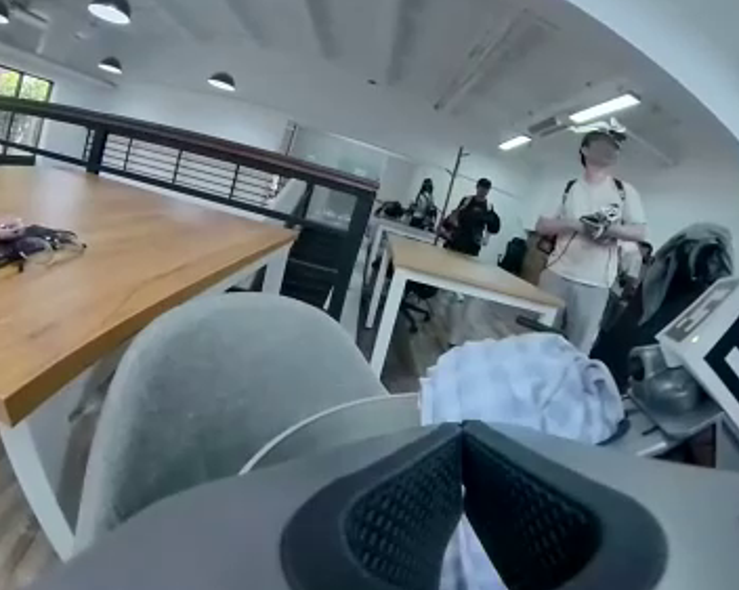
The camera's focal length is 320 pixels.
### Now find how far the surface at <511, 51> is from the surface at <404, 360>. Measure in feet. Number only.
13

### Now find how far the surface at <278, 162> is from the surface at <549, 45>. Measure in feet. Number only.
12

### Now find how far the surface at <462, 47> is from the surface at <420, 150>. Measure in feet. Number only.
7

